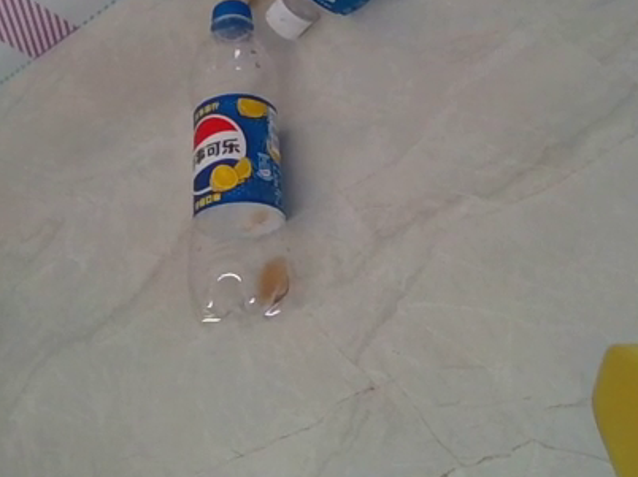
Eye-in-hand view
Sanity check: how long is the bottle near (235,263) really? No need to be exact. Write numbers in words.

twenty-two centimetres

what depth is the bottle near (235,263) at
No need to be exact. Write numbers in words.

forty centimetres

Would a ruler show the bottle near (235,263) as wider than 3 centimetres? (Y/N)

Y

